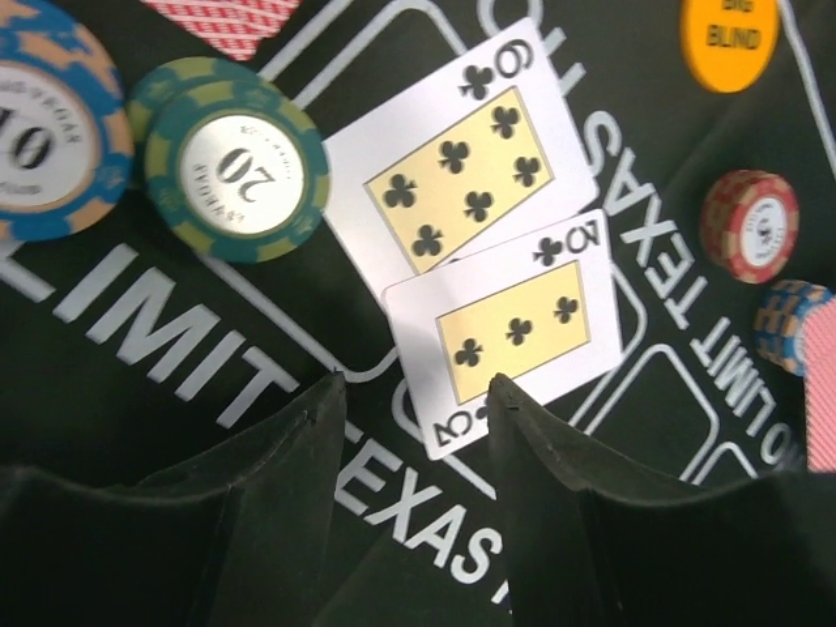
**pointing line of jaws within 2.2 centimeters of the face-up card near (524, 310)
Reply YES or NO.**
NO.

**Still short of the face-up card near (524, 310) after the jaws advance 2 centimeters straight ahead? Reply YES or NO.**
YES.

